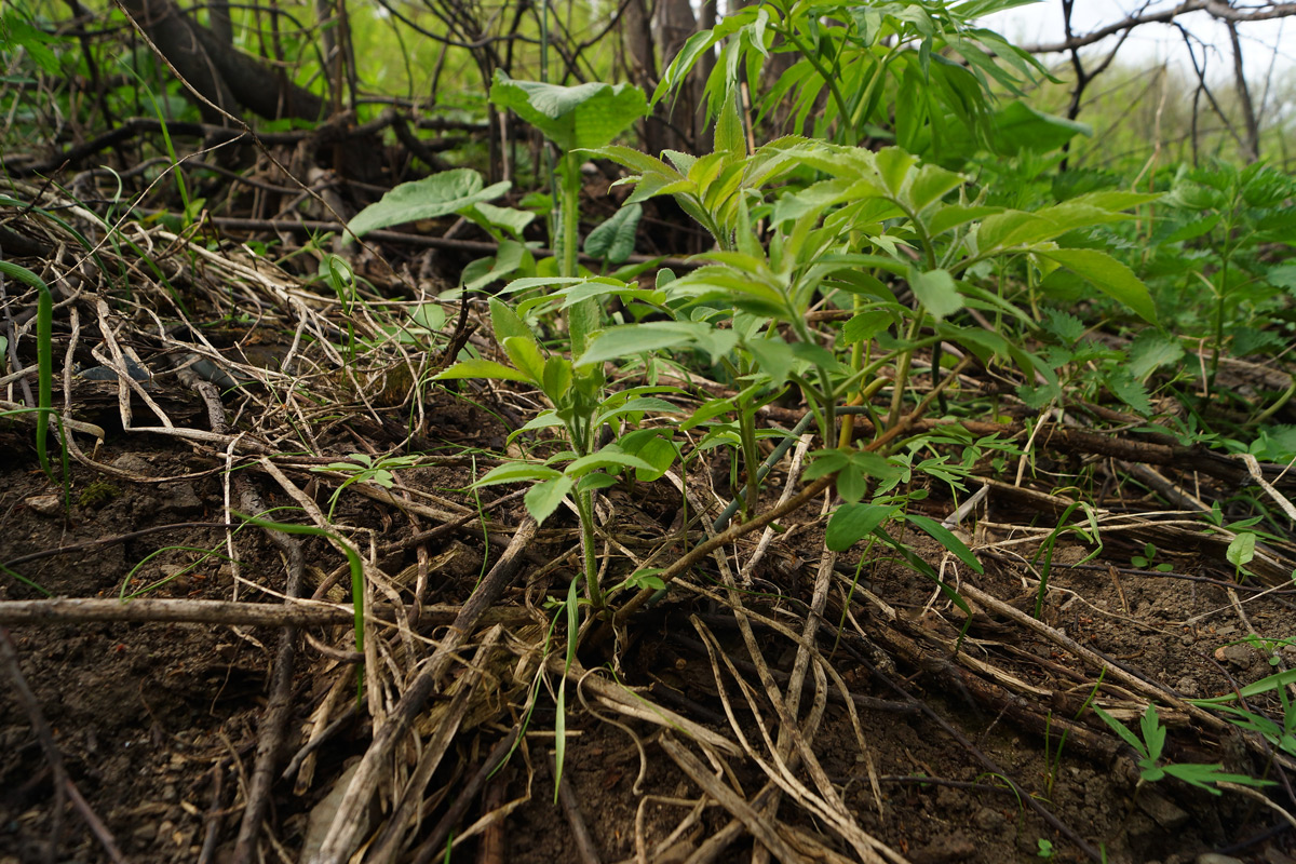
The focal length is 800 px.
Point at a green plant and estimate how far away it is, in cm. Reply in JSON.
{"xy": [572, 137], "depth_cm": 82.3}
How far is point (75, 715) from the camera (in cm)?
36.3
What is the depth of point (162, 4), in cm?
106.5
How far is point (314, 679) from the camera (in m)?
0.395
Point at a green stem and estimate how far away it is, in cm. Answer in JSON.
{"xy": [570, 212], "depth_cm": 82.3}
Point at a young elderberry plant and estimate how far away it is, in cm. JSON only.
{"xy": [577, 430], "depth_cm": 38.5}
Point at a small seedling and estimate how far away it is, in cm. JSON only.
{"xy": [1171, 770], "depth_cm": 36.7}
